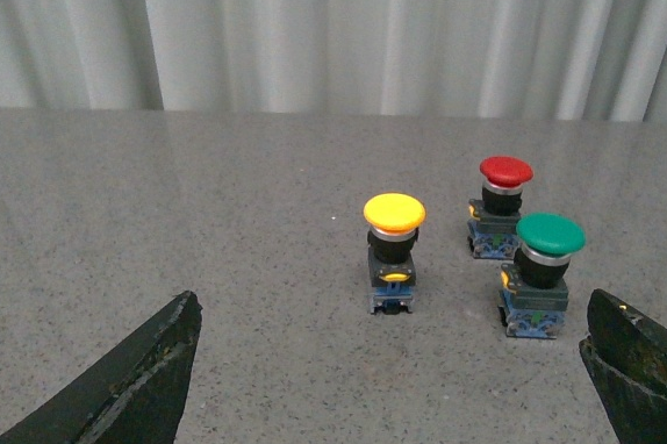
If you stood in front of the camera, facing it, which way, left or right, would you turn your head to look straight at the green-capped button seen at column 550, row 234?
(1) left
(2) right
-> 1
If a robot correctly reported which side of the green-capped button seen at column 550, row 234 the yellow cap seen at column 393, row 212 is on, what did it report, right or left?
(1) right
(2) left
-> 2
